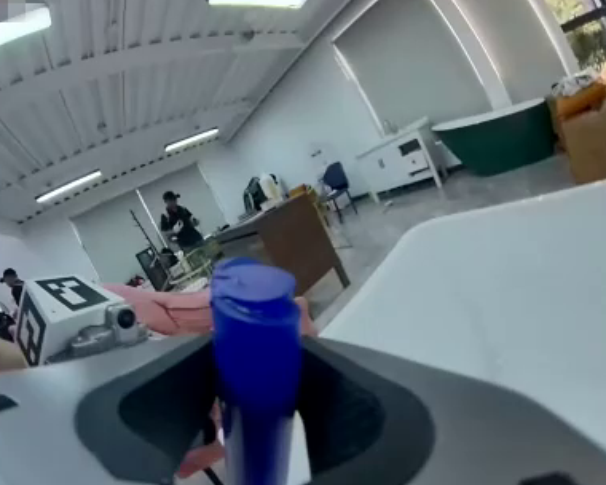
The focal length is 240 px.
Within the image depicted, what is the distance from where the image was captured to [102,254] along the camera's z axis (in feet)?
12.394

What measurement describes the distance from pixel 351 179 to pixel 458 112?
1977 mm

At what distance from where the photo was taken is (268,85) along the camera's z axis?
3905 mm

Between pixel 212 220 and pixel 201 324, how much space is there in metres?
4.228

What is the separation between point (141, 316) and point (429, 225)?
107.6 centimetres

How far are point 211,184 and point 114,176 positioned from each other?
205.5 centimetres

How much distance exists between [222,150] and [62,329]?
528.7cm

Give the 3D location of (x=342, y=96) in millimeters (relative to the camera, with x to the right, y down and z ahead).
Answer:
(685, -2285, 3428)

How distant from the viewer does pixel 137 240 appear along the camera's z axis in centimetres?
422.2

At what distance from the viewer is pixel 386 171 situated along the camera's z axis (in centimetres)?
315.0

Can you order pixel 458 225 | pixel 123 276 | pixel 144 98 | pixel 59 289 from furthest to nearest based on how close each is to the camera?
pixel 123 276, pixel 144 98, pixel 458 225, pixel 59 289

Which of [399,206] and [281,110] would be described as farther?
[281,110]

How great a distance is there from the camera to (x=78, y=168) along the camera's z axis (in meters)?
2.849

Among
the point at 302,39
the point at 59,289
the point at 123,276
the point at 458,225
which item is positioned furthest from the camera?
the point at 123,276

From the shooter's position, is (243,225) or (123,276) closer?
(243,225)

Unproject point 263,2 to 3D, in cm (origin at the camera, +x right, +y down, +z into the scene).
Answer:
(-28.0, -229.9, 164.2)

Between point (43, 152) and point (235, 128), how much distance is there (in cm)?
379.8

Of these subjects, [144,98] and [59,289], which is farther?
[144,98]

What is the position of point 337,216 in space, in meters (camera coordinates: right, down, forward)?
(0.548, -0.411, 3.811)

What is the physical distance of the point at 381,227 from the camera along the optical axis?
2568 millimetres

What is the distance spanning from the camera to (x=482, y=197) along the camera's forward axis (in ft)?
6.400

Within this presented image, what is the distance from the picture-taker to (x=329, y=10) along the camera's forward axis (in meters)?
2.508

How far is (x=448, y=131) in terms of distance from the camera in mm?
2227
